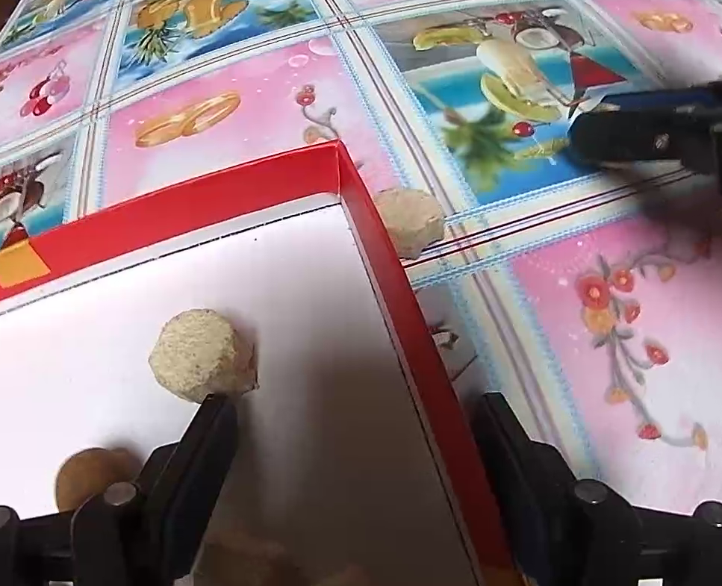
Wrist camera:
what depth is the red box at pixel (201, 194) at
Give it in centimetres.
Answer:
Around 13.8 centimetres
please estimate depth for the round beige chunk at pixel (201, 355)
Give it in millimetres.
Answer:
Around 118 millimetres
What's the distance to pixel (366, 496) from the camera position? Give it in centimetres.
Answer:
Around 11.4 centimetres
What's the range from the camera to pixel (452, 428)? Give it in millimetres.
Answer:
Around 109 millimetres
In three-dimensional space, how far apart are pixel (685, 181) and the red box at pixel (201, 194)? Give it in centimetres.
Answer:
Around 18.7 centimetres
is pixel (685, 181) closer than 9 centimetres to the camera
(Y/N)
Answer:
N
